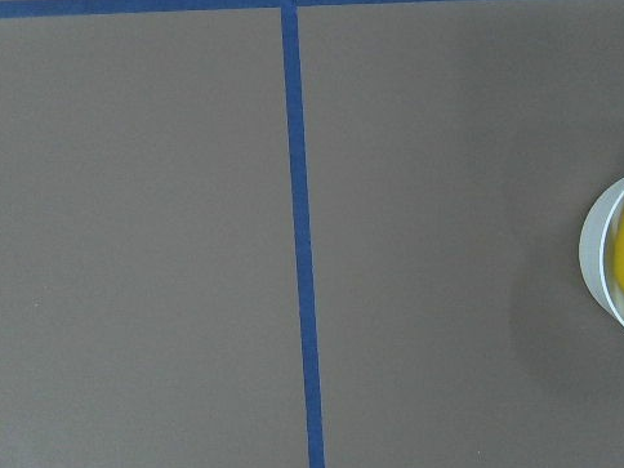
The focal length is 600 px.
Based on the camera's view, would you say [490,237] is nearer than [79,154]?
No

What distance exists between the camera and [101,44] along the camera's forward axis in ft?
1.170

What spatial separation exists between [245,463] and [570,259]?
24.8 cm

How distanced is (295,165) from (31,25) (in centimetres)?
17.6

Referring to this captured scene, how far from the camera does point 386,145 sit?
0.376 meters

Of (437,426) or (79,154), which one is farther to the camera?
(437,426)

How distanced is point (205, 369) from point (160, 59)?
19.2 cm

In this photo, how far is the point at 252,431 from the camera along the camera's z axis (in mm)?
380

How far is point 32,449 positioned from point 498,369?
11.86 inches

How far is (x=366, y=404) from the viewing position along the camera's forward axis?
386 millimetres

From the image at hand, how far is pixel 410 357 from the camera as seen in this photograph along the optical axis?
386 mm

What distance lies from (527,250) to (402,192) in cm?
9.0

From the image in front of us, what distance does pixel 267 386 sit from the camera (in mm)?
379

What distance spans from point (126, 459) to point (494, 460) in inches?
9.43

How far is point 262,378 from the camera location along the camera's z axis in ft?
1.242

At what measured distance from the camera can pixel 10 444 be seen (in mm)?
367

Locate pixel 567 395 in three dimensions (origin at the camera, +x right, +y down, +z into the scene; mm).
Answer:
(170, 107, 398)

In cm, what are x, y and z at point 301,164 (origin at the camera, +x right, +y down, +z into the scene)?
(-0.7, -4.3, 37.2)

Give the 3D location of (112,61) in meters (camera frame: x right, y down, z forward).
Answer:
(-0.119, -0.103, 0.358)

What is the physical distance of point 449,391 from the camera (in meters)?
0.390

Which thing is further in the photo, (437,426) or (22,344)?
(437,426)
